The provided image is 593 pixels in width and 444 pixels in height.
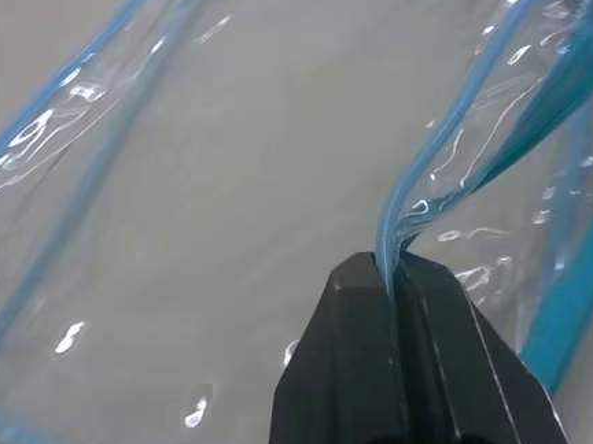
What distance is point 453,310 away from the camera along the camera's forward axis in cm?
7.1

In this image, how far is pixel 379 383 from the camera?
0.061m

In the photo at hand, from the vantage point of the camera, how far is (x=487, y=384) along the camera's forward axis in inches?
2.40

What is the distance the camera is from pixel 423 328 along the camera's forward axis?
0.228 ft

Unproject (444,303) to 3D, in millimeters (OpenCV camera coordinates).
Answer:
(20, 11, 73)

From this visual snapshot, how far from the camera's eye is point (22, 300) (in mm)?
186

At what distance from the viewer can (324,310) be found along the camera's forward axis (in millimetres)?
73

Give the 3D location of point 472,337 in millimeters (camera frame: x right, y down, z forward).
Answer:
(22, 15, 67)

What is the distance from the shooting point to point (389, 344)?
65 mm

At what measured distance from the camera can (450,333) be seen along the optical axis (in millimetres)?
68

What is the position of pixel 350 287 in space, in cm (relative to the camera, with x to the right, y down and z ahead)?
(0.8, 0.9, 7.5)

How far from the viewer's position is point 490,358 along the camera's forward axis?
64mm
